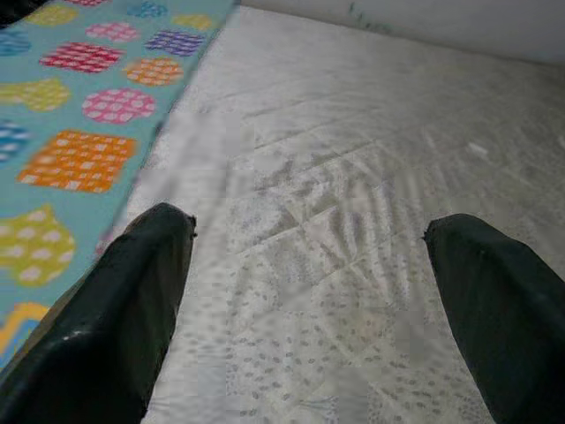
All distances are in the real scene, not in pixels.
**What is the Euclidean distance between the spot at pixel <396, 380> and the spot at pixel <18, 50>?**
As the crow flies, the spot at pixel <396, 380> to the spot at pixel <18, 50> is 93.9 cm.

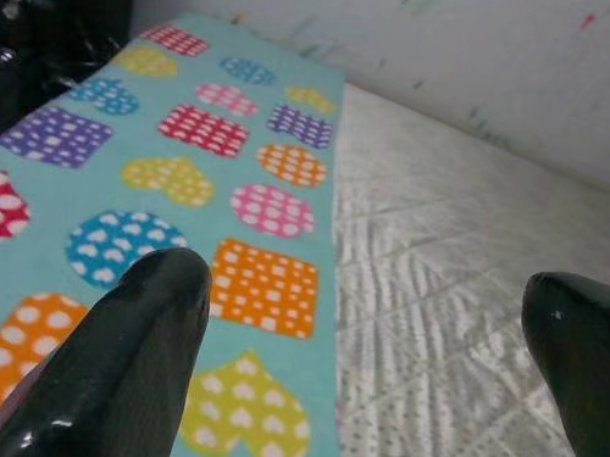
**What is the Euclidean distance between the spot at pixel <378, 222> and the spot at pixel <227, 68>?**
As the crow flies, the spot at pixel <378, 222> to the spot at pixel <227, 68> is 51.2 cm.

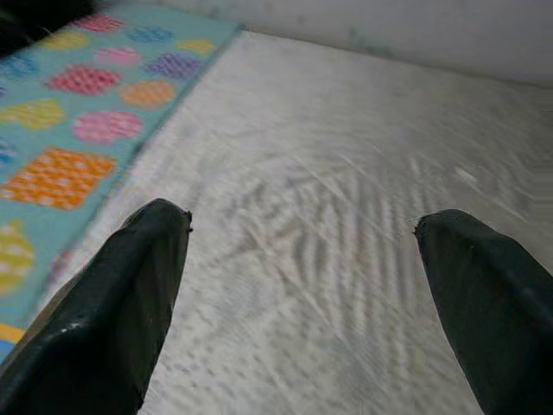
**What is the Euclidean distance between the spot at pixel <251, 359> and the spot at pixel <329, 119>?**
As the crow flies, the spot at pixel <251, 359> to the spot at pixel <329, 119> is 60.6 cm.

